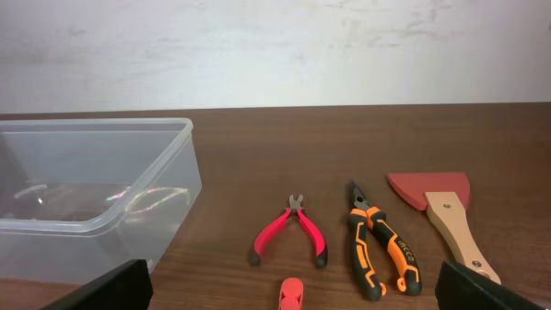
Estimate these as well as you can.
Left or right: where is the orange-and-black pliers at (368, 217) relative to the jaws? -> Right.
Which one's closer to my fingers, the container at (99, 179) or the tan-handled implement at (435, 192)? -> The tan-handled implement.
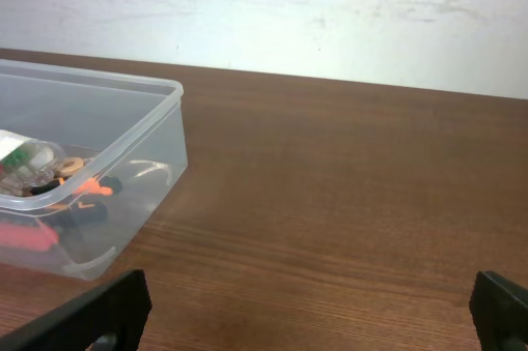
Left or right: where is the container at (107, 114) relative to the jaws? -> Left.
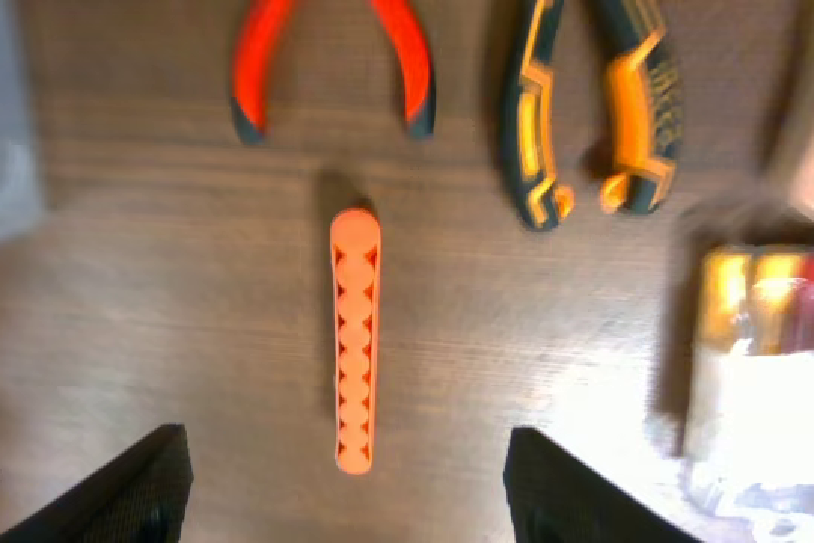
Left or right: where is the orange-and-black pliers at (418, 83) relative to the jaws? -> Right.
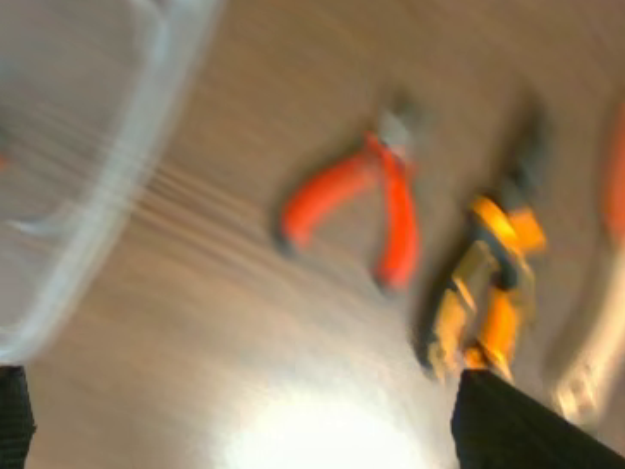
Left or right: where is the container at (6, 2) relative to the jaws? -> Left.
